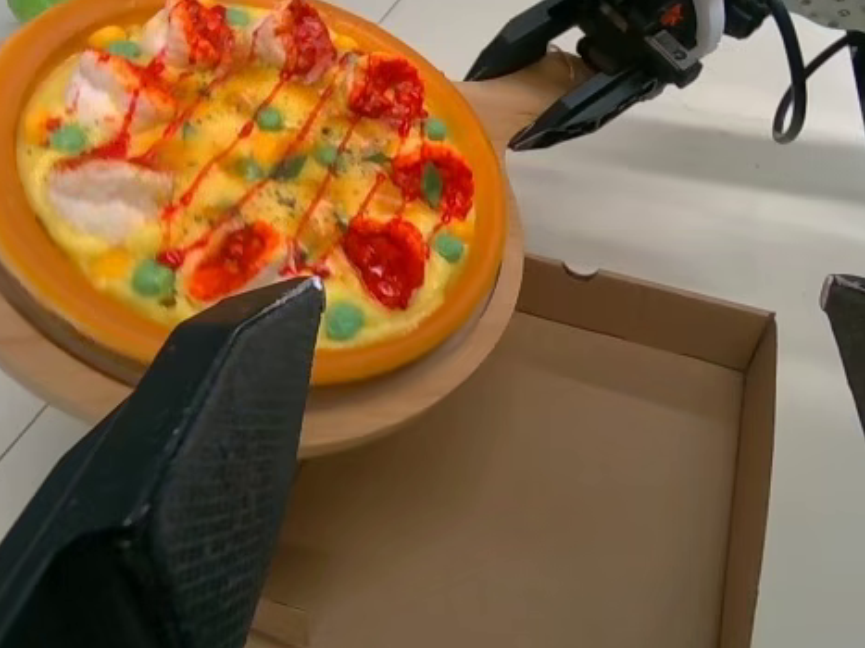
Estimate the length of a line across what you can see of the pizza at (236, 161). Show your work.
Physical size ≈ 14.6 cm
Endpoints: (17, 131), (474, 194)
Apparent size = √((474 - 17)² + (194 - 131)²) = 461 px
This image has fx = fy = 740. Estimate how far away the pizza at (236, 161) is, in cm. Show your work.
Distance = focal length × physical size / apparent size = 740 × 14.6 / 461 = 23.4 cm
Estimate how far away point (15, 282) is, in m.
0.193
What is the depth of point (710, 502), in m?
0.299
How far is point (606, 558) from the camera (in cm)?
27.9
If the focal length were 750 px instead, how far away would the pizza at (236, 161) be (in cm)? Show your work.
Distance = focal length × physical size / apparent size = 750 × 14.6 / 461 = 23.8 cm
